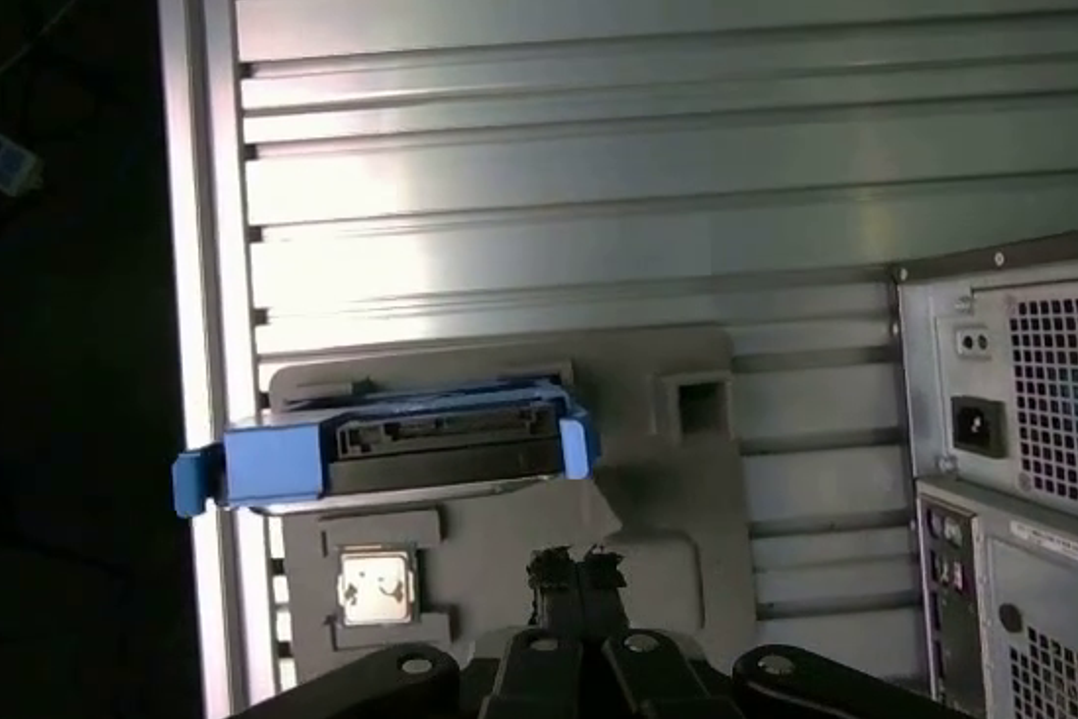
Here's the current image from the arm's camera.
If this image were a map with north pointing down, which of the disk or the small square chip at x=377, y=584 would lie further north? Return JSON. -> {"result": "the small square chip"}
Suppose a sound pulse were emitted from the camera. Which would it hit sooner, the disk or the small square chip at x=377, y=584? Return JSON. -> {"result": "the disk"}
Pulled directly away from the camera, would the small square chip at x=377, y=584 lead the way ahead of the disk? Return JSON. -> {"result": "yes"}
